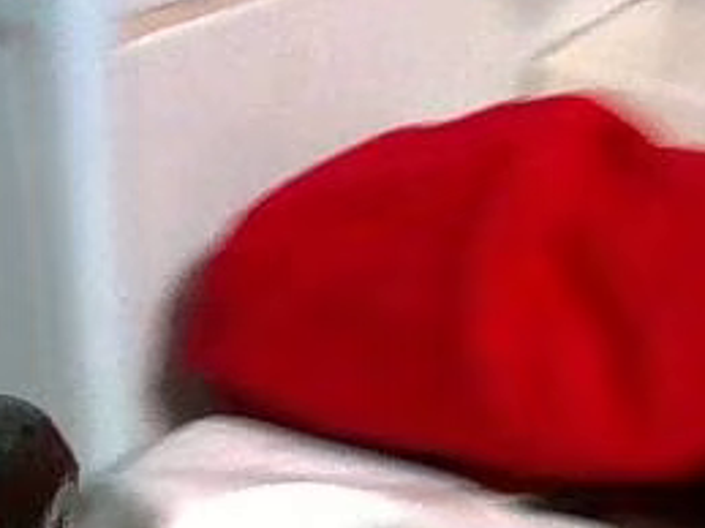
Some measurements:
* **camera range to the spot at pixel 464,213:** 21.5 centimetres
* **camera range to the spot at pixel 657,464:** 17.9 centimetres
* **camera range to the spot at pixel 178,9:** 19.7 centimetres
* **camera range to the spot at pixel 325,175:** 24.1 centimetres
